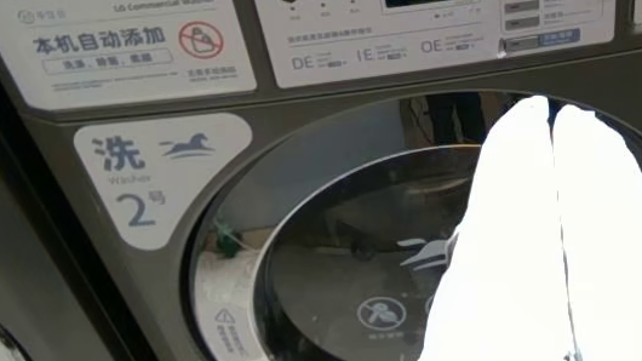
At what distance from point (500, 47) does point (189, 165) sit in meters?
0.28

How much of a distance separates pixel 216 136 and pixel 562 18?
0.30 metres

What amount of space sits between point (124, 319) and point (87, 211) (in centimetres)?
24.4

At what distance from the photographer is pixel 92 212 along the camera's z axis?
760 millimetres

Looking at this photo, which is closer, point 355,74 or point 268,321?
point 355,74

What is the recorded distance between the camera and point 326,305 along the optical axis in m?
0.86

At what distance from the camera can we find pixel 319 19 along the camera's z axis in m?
0.61

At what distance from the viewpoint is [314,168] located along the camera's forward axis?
72.1 centimetres

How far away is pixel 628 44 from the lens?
62.9 centimetres

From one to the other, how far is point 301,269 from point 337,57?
0.874 feet

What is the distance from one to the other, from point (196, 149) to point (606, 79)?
353 millimetres

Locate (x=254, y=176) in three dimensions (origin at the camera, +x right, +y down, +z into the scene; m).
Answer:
(-0.055, -0.003, 0.724)

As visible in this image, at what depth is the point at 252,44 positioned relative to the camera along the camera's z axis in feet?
2.06

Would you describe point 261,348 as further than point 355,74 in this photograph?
Yes

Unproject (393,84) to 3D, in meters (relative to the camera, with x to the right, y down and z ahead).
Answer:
(0.060, -0.078, 0.652)

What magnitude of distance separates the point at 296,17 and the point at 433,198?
9.23 inches

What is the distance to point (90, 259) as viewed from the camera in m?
0.90

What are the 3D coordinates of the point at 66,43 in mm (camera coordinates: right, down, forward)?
(-185, -102, 638)

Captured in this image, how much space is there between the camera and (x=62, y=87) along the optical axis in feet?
2.19

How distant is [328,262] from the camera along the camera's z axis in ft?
2.67
